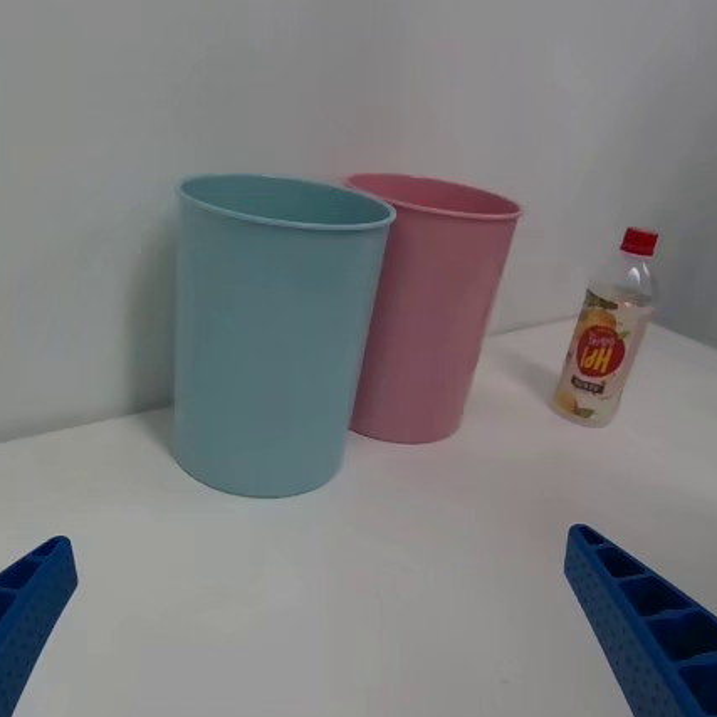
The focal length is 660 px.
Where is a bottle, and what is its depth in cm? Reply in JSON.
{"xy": [618, 306], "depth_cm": 64.5}
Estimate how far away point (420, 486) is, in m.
0.534
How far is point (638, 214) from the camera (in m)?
0.950
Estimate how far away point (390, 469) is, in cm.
55.2
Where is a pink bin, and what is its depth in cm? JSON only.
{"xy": [442, 269], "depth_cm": 52.6}
